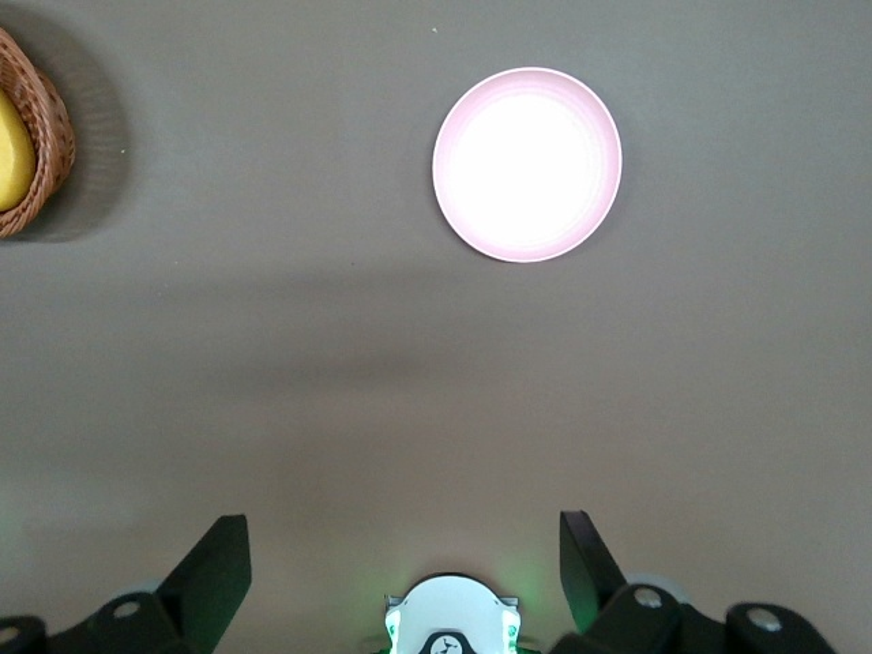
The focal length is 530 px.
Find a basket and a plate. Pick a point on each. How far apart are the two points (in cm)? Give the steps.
Basket: at (34, 96), depth ~ 52.0 cm
Plate: at (527, 143), depth ~ 55.9 cm
Difference across the image ~ 49.8 cm
Depth difference = 55.9 - 52.0 = 3.9 cm
Straight-line distance = sqrt(difference across the image**2 + depth difference**2) = sqrt(49.8**2 + 3.9**2) = 50.0 cm
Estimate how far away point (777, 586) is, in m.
0.69
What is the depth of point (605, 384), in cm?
63.5
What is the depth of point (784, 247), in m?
0.58
